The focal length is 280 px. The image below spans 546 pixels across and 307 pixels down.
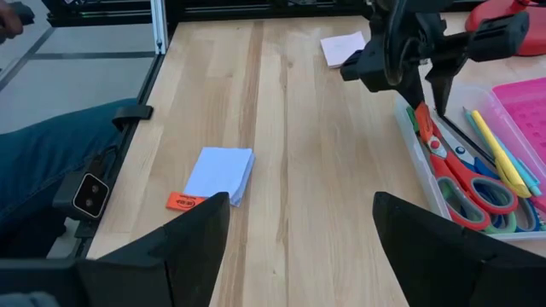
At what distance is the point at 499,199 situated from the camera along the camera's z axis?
11.66 inches

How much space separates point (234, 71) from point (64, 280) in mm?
476

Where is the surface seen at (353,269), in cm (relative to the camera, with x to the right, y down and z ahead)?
(8.3, 12.1, 29.1)

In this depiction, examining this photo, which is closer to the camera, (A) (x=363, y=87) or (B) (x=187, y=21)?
(A) (x=363, y=87)

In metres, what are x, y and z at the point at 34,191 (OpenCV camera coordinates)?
(-0.512, 0.080, 0.584)

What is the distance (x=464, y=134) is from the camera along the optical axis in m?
0.370

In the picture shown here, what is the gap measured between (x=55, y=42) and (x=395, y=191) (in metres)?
2.497

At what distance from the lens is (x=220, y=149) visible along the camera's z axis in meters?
0.382

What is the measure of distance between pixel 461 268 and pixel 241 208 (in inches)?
11.35

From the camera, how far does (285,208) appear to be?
33.3 centimetres

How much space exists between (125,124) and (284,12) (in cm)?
37.5

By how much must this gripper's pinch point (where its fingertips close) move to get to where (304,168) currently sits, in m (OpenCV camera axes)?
(0.028, 0.000, 0.255)

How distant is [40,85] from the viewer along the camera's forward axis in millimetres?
1679

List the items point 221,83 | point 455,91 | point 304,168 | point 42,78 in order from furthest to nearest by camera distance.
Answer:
point 42,78 > point 221,83 > point 455,91 > point 304,168

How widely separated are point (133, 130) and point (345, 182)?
0.317 meters

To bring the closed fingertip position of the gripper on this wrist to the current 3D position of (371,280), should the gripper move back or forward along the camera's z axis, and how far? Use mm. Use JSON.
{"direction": "forward", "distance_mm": 175}

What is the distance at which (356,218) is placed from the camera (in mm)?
322

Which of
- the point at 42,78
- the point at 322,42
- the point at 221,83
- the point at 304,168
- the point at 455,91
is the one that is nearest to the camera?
the point at 304,168

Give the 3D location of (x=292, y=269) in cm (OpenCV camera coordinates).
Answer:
(1.9, 12.3, 29.5)

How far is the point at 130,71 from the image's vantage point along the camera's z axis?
171.2cm

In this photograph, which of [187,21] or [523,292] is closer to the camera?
[523,292]

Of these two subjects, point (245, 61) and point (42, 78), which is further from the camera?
point (42, 78)

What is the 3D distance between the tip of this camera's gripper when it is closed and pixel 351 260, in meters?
0.222

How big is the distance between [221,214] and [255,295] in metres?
0.226

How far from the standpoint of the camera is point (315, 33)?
20.92 inches

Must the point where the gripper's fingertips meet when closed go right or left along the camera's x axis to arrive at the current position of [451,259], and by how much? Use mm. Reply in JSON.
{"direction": "right", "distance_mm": 32}

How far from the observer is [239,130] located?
0.406 meters
